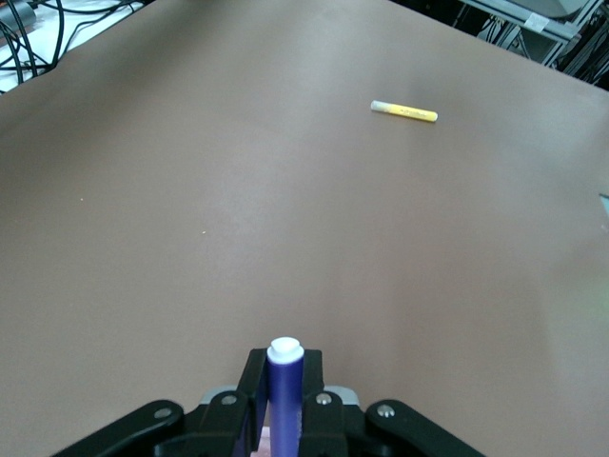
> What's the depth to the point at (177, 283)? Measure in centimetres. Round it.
Depth: 35 cm.
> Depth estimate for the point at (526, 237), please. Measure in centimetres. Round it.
Estimated at 51 cm.
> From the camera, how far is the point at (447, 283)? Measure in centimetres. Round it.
The point at (447, 283) sits about 43 cm away.
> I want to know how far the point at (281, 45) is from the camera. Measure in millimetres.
It's about 674 mm away.
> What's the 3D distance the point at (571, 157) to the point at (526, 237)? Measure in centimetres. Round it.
Approximately 29 cm.
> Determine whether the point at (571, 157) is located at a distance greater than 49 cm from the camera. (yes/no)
yes
